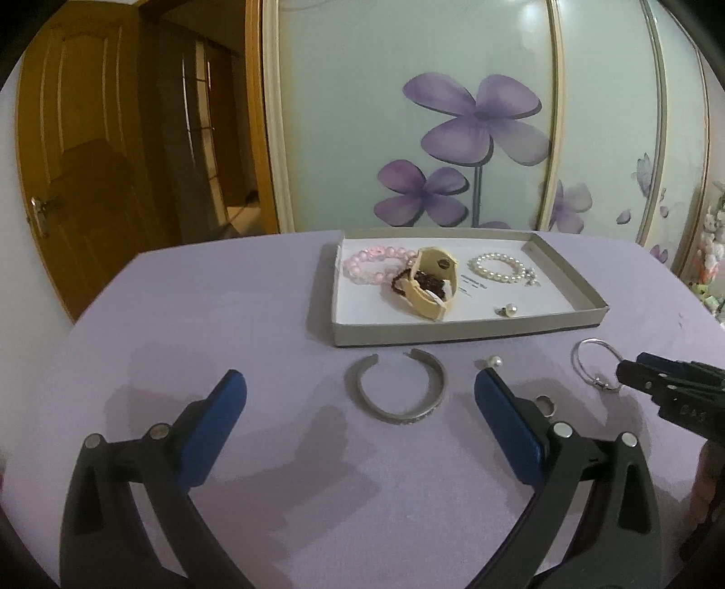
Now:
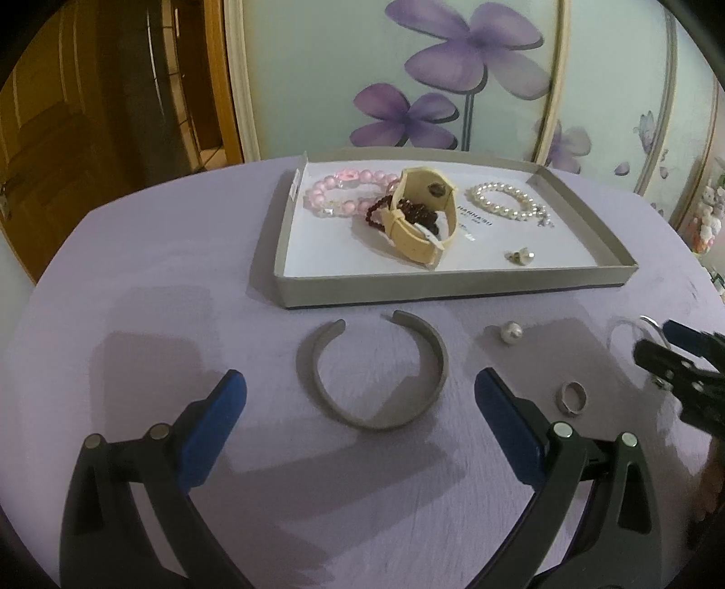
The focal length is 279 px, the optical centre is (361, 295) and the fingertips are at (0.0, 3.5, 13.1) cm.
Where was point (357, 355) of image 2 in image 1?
[385, 379]
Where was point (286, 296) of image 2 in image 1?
[337, 337]
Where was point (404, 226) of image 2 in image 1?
[419, 292]
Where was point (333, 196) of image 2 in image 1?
[366, 267]
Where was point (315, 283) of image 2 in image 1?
[358, 329]
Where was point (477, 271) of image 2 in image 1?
[473, 321]
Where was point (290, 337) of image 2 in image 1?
[338, 366]
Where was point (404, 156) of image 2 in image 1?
[420, 234]
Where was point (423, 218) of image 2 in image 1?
[433, 286]
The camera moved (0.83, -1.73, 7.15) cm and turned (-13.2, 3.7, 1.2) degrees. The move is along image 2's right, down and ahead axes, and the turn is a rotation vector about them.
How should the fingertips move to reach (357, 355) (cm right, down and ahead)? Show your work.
In image 1: (385, 379)
Lens distortion: small
Without the rotation = (385, 379) rotated by (13.2, -3.7, -1.2) degrees = (367, 312)
Shift in y = 312 − 355 = -43 px
Pixels from centre = 312 − 295 = 17 px
Depth = (focal length × move down − pixels from centre × move ahead) / shift = (279 × (-1.73) − 17 × 7.15) / (-43) = (-482.67 − 121.55) / (-43) = -604.22 / (-43) = 14.1 cm
Right of the camera = (x − centre x) × depth / focal length = (357 − 361) × 14.1 / 279 = -0.2 cm
Down from the camera = (y − centre y) × depth / focal length = (355 − 295) × 14.1 / 279 = 3.0 cm
From the fingertips = (right, down, depth) − fingertips = (-0.2, 3.0, 14.1) − (0.0, 3.5, 13.1) = (-0.2, -0.5, 1.0) cm
Between the fingers? maybe
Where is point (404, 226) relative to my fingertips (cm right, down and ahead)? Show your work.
In image 1: (419, 292)
Lens distortion: small
Without the rotation = (419, 292) rotated by (13.2, -3.7, -1.2) degrees = (401, 226)
Shift in x = 401 − 404 = -3 px, too small to triangulate
Estimated depth ≈ 17.1 cm
Right of the camera ≈ 2.7 cm
Down from the camera ≈ -4.4 cm
From the fingertips = (right, down, depth) − fingertips = (2.7, -4.4, 17.1) − (0.0, 3.5, 13.1) = (2.7, -7.9, 4.0) cm
Between the fingers? no
